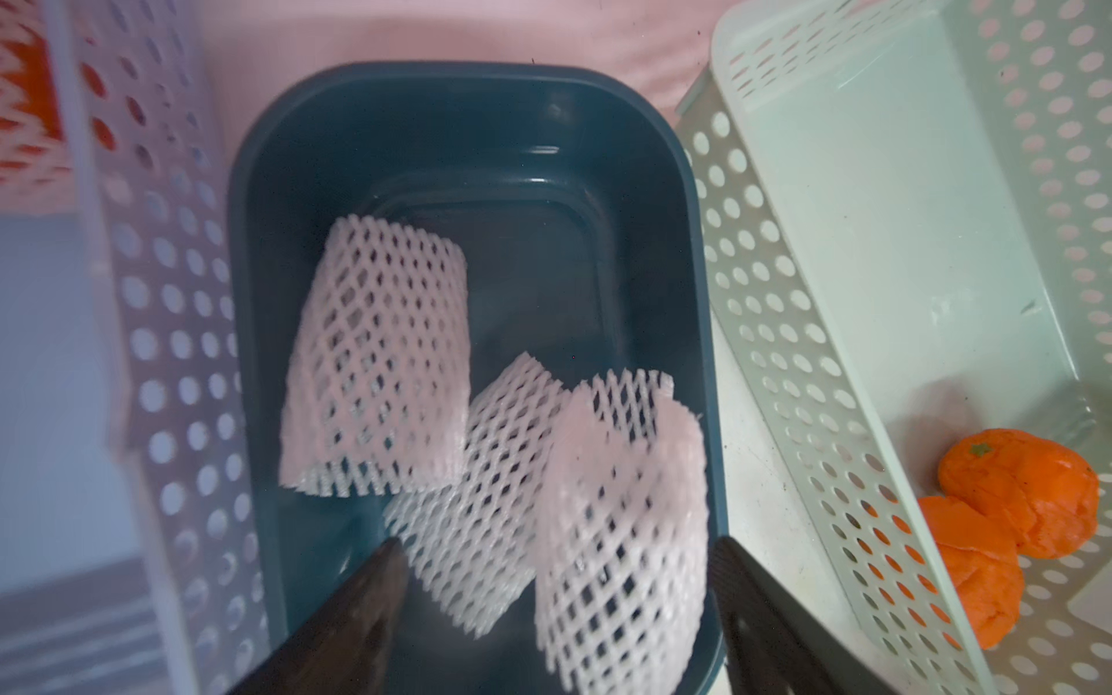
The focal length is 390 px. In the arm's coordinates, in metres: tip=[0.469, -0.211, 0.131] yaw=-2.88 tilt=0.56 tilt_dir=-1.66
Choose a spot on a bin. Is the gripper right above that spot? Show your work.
Bin: at (457, 77)
Spot straight below the gripper: (525, 483)
Offset right in the picture ~ -0.027 m
Offset up in the picture ~ 0.139 m
Picture right, in the arm's axes = (cos(yaw), sin(yaw)) = (cos(-2.88), sin(-2.88)) = (-0.966, -0.259)
Picture up, in the arm's axes = (-sin(yaw), cos(yaw)) = (0.259, -0.966)
Move = offset right * picture right + offset up * picture up = -0.027 * (-0.966, -0.259) + 0.139 * (0.259, -0.966) = (0.062, -0.127) m
New position = tip + move = (0.469, -0.211) + (0.062, -0.127) = (0.531, -0.338) m
Distance to move = sqrt(0.062**2 + (-0.127)**2) = 0.141 m
Lined up (within 0.02 m)? 0.141 >= 0.02, so no
